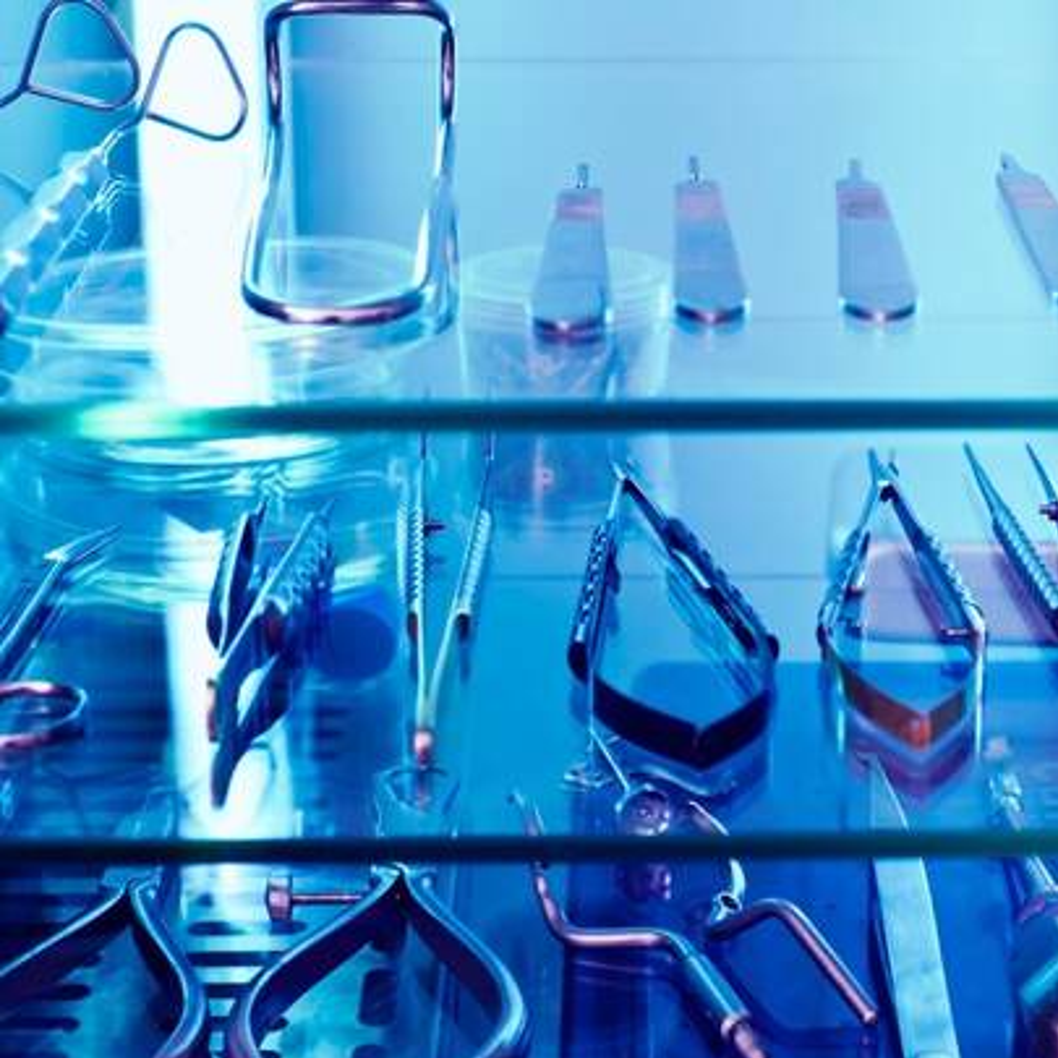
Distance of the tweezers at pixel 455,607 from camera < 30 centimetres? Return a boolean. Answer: False
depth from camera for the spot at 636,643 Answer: 77 centimetres
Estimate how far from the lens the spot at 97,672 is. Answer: 74 centimetres
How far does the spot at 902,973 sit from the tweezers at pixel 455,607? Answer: 15 centimetres
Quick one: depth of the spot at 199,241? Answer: 74 centimetres
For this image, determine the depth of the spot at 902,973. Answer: 81 centimetres
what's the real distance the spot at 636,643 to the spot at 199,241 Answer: 13 centimetres
